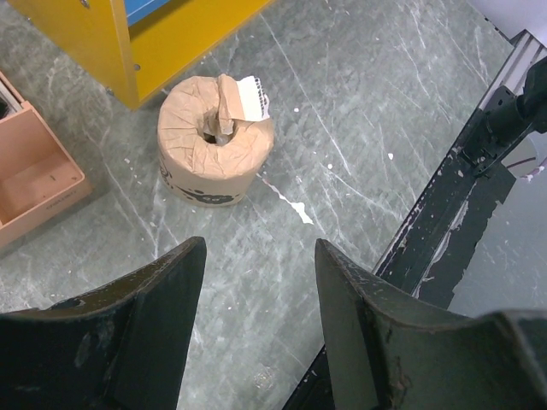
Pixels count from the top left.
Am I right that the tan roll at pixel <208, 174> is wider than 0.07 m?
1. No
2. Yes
2. Yes

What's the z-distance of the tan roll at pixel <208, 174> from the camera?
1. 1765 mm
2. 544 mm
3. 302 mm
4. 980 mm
3. 302 mm

